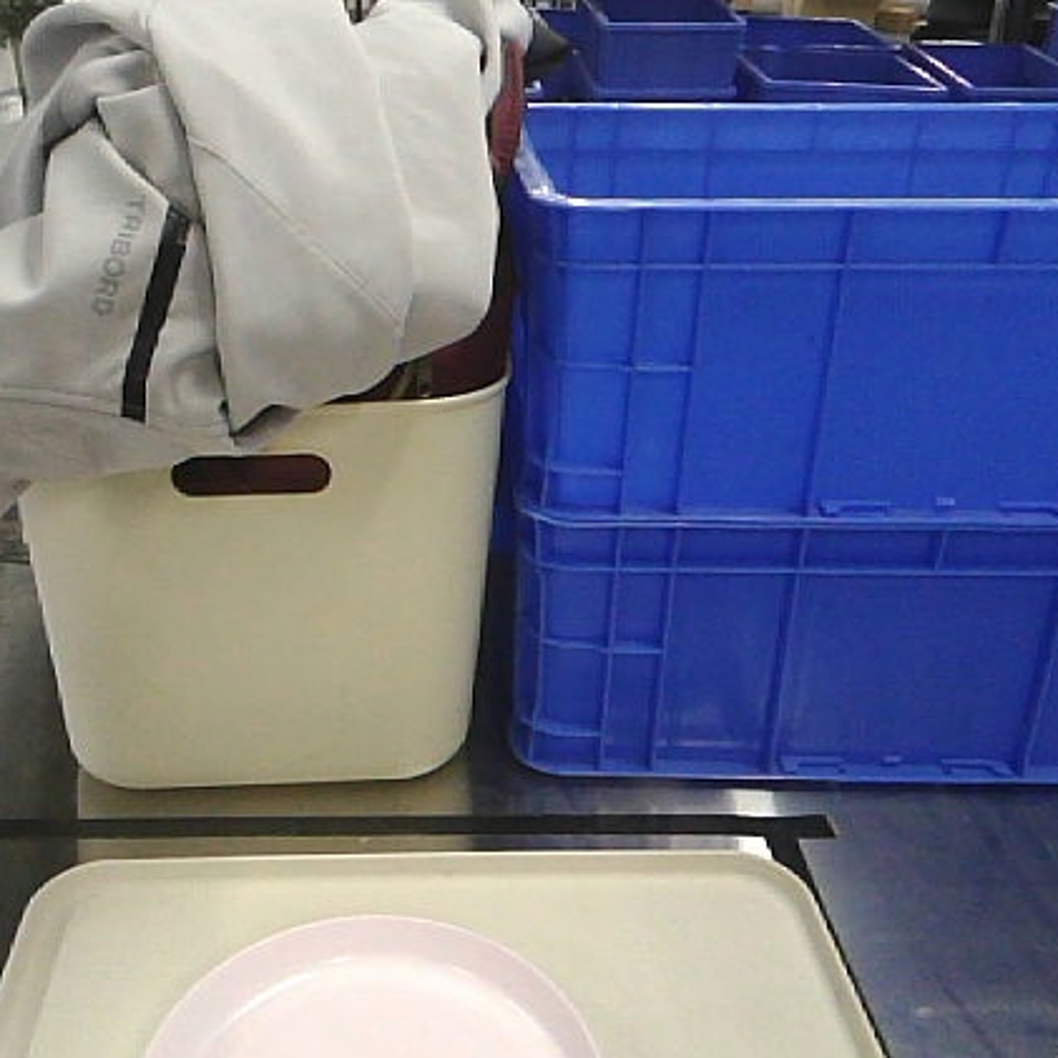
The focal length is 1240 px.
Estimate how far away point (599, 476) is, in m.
0.619
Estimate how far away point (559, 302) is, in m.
0.588
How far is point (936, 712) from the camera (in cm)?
68.1
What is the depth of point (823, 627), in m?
0.658
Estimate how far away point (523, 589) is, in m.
0.683
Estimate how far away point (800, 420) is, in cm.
60.6
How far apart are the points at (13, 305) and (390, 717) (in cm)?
30.2
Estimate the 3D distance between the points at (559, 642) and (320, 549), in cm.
14.2
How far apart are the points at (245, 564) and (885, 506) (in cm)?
32.6
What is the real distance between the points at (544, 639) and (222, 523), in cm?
18.6
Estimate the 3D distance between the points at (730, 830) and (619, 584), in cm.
14.9
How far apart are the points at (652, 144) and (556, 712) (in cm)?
40.4
